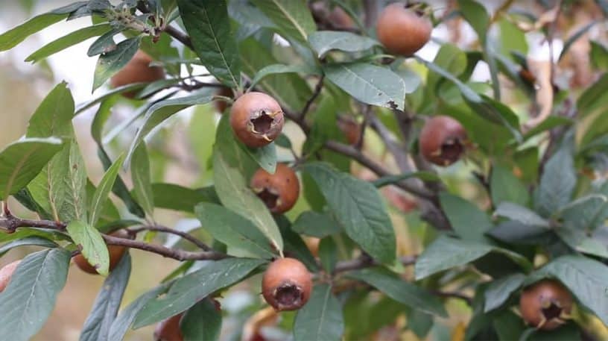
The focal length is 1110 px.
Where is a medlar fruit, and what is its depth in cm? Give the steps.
Position in the image: (256, 119)
Edge pixels: (243, 95), (269, 142)
Span in the image = sqrt((269 - 243)^2 + (142 - 95)^2) = 54 px
Actual span ≈ 3.3 cm
Distance = focal length * actual span / span in the image = 1110 * 3.3 / 54 = 67.8 cm
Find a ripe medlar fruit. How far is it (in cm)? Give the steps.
Position in the image: (545, 304)
Edge pixels: (519, 310), (571, 298)
Span in the image = sqrt((571 - 519)^2 + (310 - 298)^2) = 53 px
Actual span ≈ 3.7 cm
Distance = focal length * actual span / span in the image = 1110 * 3.7 / 53 = 77.5 cm
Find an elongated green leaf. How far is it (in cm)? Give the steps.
Position in the image: (194, 288)
Edge pixels: (133, 324), (258, 260)
Span in the image = sqrt((258 - 133)^2 + (324 - 260)^2) = 140 px
Actual span ≈ 9.0 cm
Distance = focal length * actual span / span in the image = 1110 * 9.0 / 140 = 71.4 cm
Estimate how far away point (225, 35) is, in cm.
69.3
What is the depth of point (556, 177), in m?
0.85
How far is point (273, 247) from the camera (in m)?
0.77
